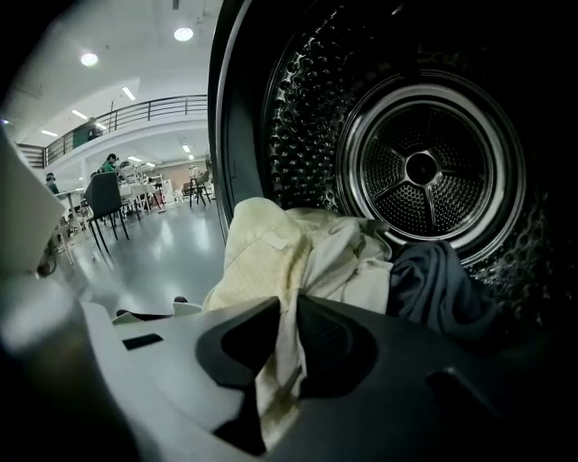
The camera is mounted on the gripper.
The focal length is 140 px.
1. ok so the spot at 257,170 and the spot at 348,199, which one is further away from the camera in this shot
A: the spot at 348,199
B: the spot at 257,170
A
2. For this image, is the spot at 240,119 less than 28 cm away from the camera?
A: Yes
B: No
A
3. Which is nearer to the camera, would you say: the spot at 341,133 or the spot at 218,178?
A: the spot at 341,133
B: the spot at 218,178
B
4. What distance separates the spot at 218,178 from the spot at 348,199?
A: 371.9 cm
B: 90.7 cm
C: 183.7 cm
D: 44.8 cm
D
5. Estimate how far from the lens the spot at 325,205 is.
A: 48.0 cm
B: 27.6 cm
A
